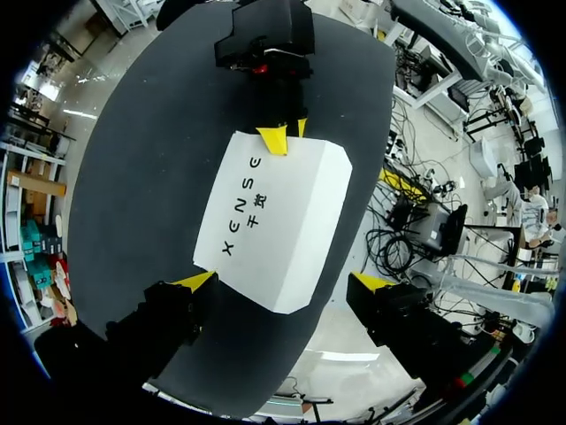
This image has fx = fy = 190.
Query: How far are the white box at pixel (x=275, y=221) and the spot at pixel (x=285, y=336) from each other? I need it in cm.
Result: approximately 23.5 cm
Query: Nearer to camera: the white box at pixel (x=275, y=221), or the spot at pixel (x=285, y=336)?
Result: the white box at pixel (x=275, y=221)
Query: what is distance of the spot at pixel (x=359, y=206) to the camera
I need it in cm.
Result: approximately 29.4 cm
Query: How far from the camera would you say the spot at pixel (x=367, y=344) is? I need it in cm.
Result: approximately 101.9 cm
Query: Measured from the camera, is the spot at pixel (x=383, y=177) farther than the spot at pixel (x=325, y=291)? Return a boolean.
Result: true
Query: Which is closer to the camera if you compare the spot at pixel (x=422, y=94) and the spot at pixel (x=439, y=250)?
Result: the spot at pixel (x=439, y=250)
